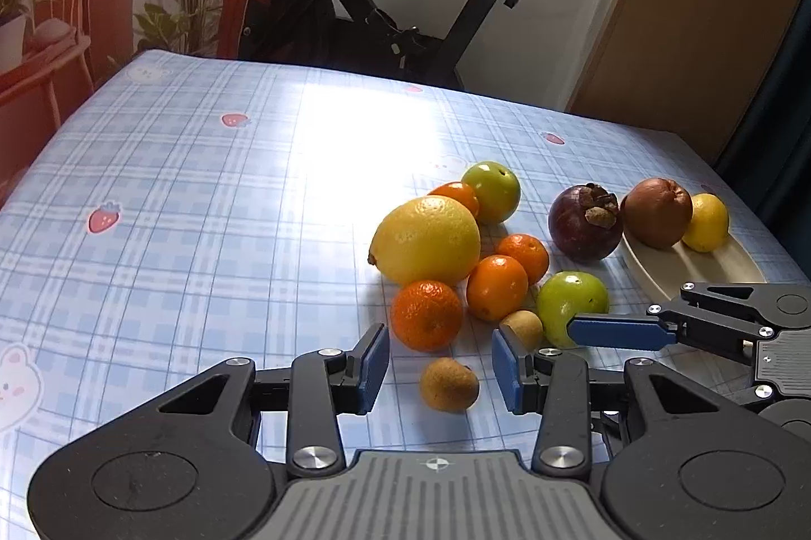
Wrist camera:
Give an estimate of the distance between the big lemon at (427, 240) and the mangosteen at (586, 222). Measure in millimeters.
That's roughly 127 millimeters.
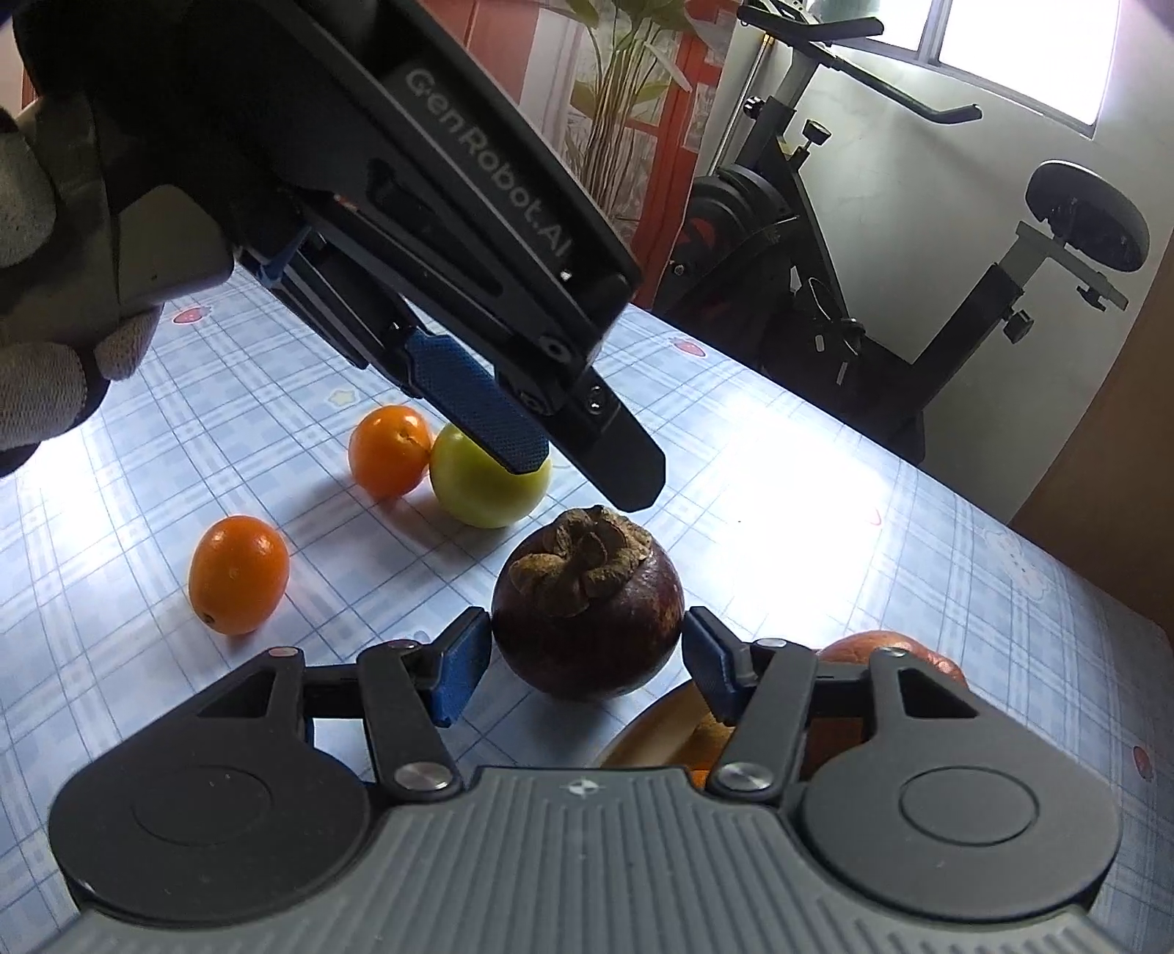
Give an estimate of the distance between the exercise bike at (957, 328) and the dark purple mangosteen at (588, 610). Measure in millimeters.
That's roughly 858 millimeters.
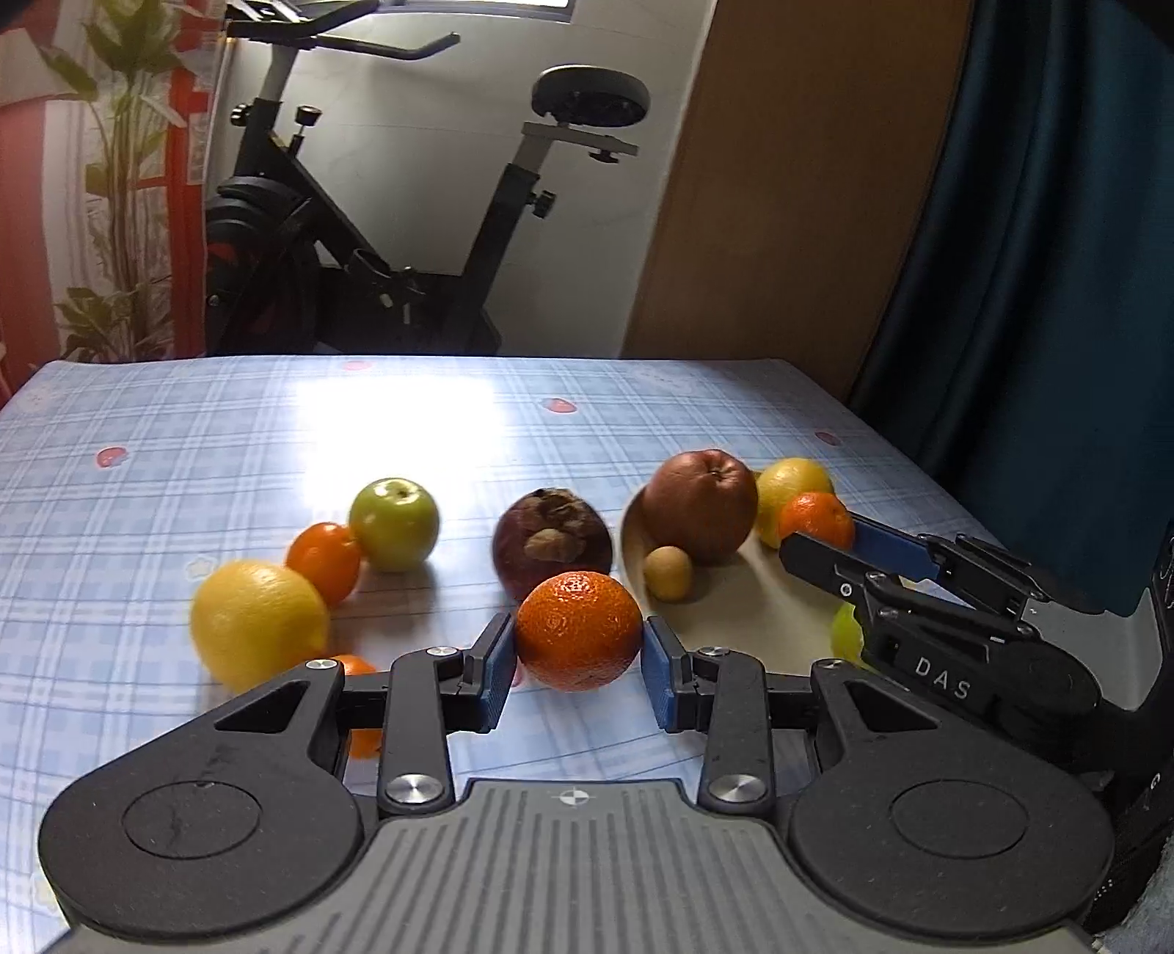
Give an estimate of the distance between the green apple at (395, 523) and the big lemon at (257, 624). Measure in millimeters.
That's roughly 87 millimeters.
